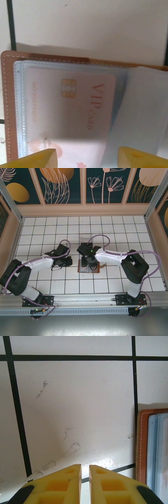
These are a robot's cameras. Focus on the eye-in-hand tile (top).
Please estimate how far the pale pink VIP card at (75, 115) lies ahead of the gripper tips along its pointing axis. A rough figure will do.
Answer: That'd be 2 cm.
